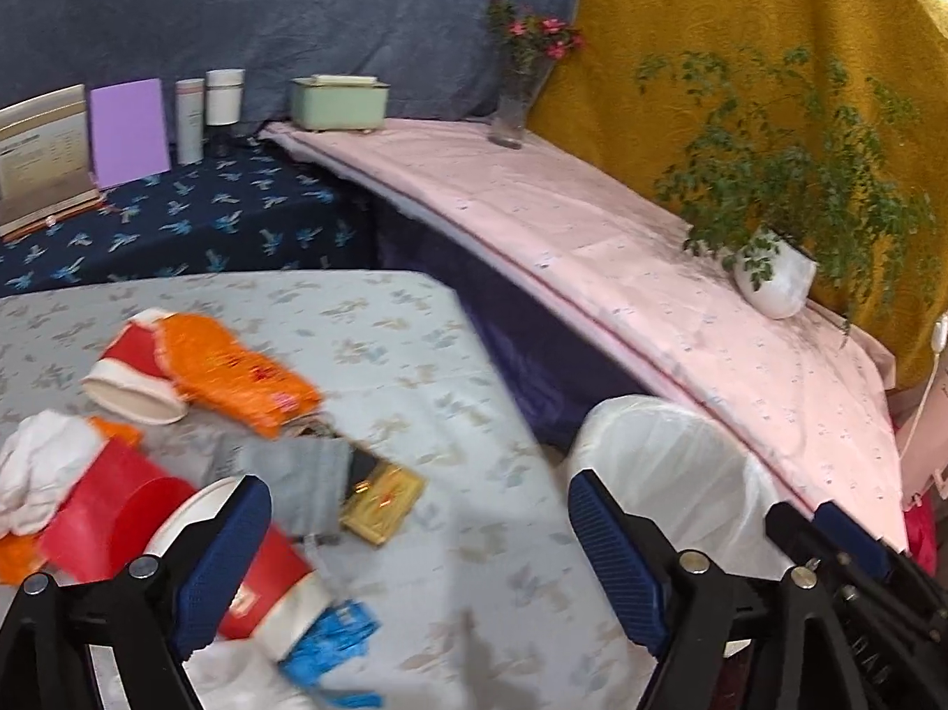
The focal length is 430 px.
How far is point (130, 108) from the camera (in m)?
0.618
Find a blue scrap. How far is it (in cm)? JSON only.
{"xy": [331, 641], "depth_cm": 17.9}
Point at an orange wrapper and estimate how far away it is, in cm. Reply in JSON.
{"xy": [234, 372], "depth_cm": 27.8}
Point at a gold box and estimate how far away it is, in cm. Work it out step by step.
Position in the image: (382, 510)
Opposite edges: (346, 485), (406, 515)
Apparent span = sqrt((406 - 346)^2 + (515 - 485)^2) = 67 px
Real span: about 4.1 cm
Depth = focal length * real span / apparent span = 430 * 4.1 / 67 = 26.3 cm
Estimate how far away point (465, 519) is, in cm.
26.4
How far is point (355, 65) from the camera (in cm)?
85.1
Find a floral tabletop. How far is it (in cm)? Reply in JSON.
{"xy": [415, 351], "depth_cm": 38.3}
